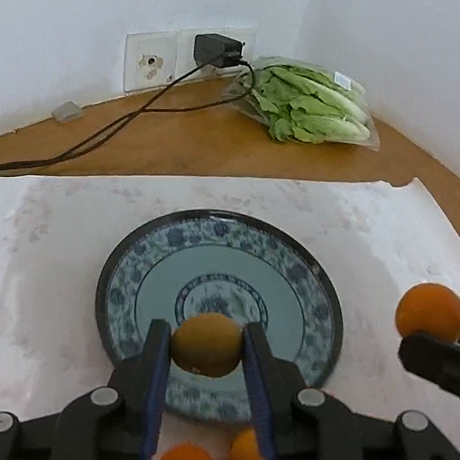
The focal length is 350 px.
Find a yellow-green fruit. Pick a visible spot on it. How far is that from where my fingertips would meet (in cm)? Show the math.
Where the fingertips would meet: pixel (202, 332), depth ≈ 13.1 cm
Yellow-green fruit: pixel (205, 344), depth ≈ 10.9 cm
Ahead = object depth - fingertip depth = 10.9 - 13.1 = -2.2 cm
Right of the fingertips ≈ 0.1 cm
Down from the fingertips ≈ -0.2 cm
Total distance = sqrt(ahead^2 + right^2 + down^2) = sqrt((-2.2)^2 + 0.1^2 + (-0.2)^2) = 2.2 cm
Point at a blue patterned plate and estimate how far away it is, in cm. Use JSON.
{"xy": [183, 265], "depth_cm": 26.7}
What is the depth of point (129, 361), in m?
0.096
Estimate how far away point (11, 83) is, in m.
0.336
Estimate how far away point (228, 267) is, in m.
0.273
